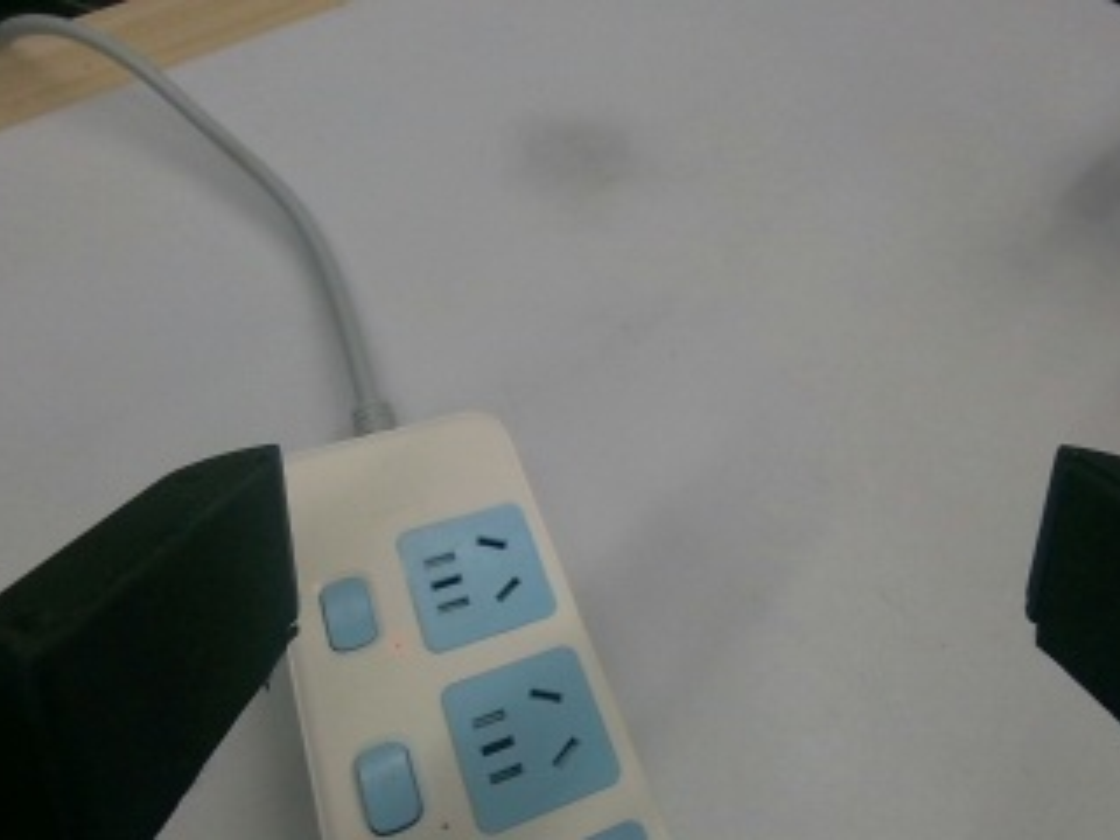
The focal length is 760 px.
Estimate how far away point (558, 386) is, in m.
0.270
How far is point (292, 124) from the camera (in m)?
0.325
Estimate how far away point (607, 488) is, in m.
0.250
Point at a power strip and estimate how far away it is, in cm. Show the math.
Location: (463, 733)
Endpoints: (295, 680), (580, 623)
Span in the image = √((580 - 295)² + (680 - 623)²) = 291 px
Actual span ≈ 7.0 cm
Depth = focal length · actual span / span in the image = 760 · 7.0 / 291 = 18.3 cm
